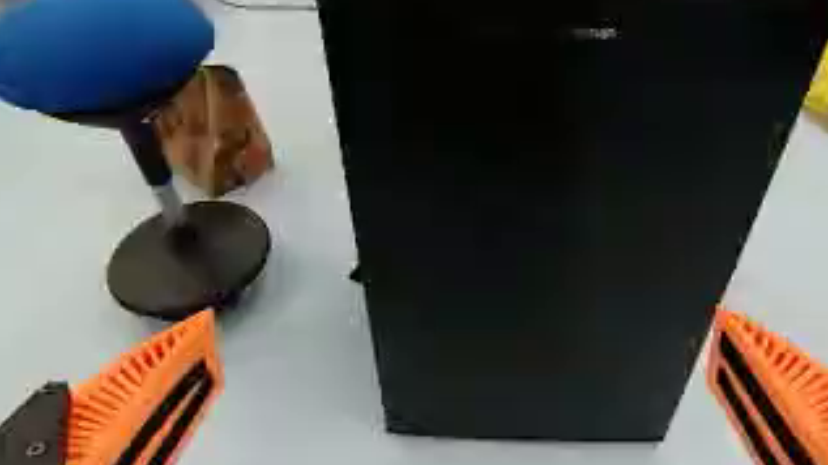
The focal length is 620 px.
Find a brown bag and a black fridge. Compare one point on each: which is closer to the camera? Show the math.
Brown bag: pixel (210, 126), depth ≈ 136.0 cm
Black fridge: pixel (575, 35), depth ≈ 54.6 cm
Depths: 54.6 < 136.0
Closer: black fridge
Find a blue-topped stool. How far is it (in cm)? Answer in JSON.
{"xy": [87, 53], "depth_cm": 82.1}
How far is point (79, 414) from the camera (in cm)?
13.2
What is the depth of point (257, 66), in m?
1.923
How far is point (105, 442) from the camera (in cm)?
12.7
